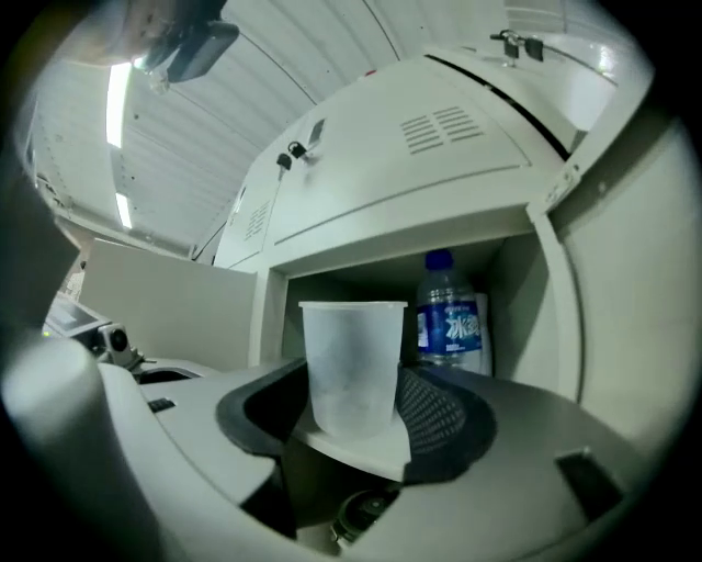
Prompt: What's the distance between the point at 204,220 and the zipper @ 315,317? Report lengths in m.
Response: not in the image

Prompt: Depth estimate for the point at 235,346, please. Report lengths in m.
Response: roughly 0.169 meters

